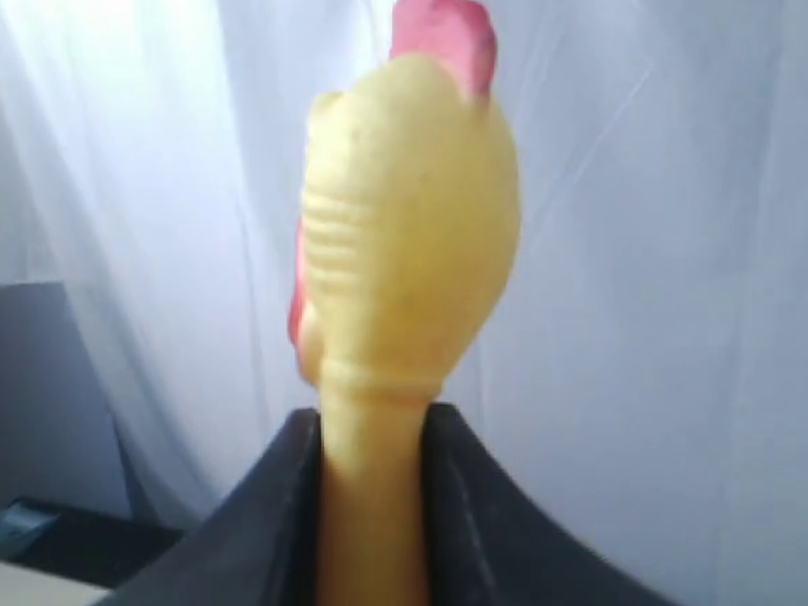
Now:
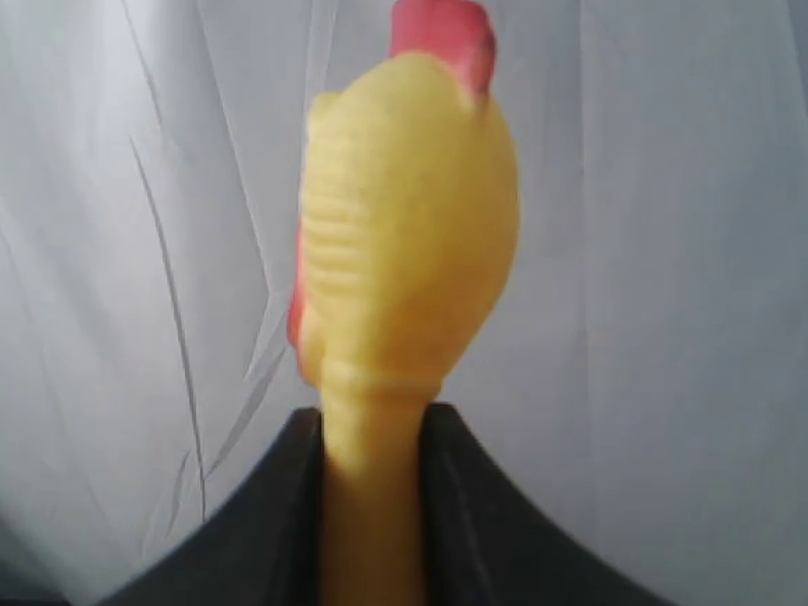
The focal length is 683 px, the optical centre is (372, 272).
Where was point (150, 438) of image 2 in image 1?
hidden
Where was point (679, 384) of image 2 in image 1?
out of view
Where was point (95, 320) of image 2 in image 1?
hidden
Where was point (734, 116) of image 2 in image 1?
out of view
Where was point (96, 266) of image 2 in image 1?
hidden
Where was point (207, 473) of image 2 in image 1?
hidden
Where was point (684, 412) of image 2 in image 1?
out of view
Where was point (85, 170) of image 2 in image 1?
hidden
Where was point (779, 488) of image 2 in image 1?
out of view
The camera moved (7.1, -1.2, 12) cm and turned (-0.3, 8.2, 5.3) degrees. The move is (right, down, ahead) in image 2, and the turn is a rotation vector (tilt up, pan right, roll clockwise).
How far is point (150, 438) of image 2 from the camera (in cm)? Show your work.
In image 1: hidden, so can't triangulate
Depth ≈ 72.1 cm
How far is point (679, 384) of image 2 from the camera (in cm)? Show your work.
In image 1: out of view, so can't triangulate
Depth ≈ 57.6 cm
